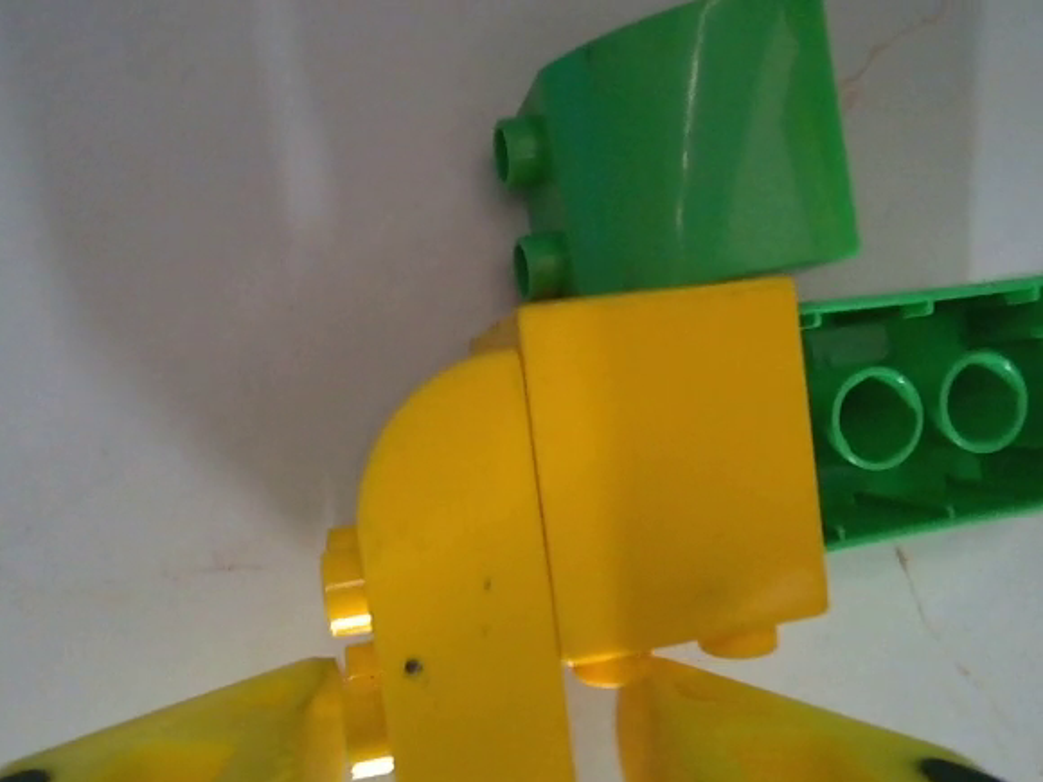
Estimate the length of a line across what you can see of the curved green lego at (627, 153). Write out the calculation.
Real span ≈ 4.1 cm
Edges: (498, 174), (841, 121)
Apparent span = √((841 − 498)² + (174 − 121)²) = 347 px
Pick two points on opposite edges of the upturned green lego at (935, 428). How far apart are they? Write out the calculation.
Real span ≈ 3.0 cm
Edges: (920, 292), (946, 519)
Apparent span = √((946 − 920)² + (519 − 292)²) = 228 px
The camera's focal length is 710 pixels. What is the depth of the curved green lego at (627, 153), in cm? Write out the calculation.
Depth = focal length × real span / apparent span = 710 × 4.1 / 347 = 8.4 cm
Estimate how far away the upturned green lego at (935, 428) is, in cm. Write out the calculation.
Depth = focal length × real span / apparent span = 710 × 3.0 / 228 = 9.3 cm
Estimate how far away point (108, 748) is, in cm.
6.8
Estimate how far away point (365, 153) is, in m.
0.100
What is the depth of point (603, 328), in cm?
7.2
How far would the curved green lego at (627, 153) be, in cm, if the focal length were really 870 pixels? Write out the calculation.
Depth = focal length × real span / apparent span = 870 × 4.1 / 347 = 10.3 cm
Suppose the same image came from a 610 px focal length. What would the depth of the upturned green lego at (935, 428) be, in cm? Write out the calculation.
Depth = focal length × real span / apparent span = 610 × 3.0 / 228 = 8.0 cm
